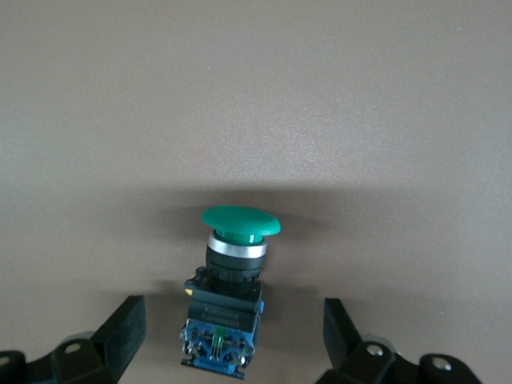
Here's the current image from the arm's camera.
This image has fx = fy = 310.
Question: How do I reposition the tool tip sideways and up or down so it's aimed at the green button located at 238,226?
(a) right by 0.2cm / down by 4.6cm
(b) right by 0.2cm / up by 4.6cm
Answer: (b)

